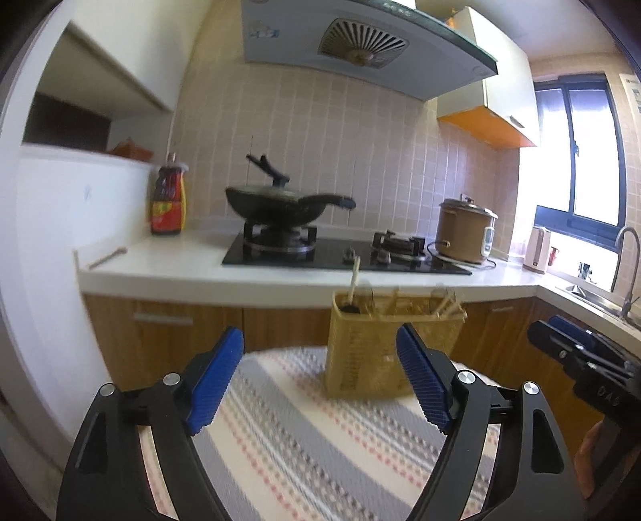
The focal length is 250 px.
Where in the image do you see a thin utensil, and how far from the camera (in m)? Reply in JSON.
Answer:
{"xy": [107, 257], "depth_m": 0.435}

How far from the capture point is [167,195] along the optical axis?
0.697 metres

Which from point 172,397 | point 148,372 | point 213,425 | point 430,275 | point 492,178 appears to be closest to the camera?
point 172,397

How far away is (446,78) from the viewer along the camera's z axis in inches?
27.70

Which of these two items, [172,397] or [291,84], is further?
[291,84]

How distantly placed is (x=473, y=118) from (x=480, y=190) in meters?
0.472

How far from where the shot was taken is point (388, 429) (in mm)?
266

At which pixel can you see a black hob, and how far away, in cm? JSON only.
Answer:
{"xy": [345, 257], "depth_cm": 63.3}

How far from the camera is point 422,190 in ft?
3.661

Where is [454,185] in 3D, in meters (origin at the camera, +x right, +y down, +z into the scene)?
(0.728, -0.434, 1.151)

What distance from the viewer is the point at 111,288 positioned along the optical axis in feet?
1.217

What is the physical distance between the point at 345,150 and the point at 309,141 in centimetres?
16.3

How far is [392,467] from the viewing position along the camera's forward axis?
0.684 ft

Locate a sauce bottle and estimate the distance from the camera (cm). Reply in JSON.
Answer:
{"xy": [168, 204], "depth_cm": 70.7}

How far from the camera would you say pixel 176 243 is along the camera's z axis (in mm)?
646

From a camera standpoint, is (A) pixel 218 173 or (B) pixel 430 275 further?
(A) pixel 218 173

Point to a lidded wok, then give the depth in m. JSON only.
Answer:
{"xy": [281, 204], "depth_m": 0.595}

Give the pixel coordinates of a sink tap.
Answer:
(627, 307)

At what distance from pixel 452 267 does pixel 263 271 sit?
1.968 feet

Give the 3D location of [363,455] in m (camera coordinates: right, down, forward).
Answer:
(0.051, 0.226, 0.228)

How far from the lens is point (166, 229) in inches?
28.78

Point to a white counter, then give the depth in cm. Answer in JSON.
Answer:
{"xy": [168, 273], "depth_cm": 41.7}

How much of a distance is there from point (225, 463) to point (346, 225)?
99.3 centimetres
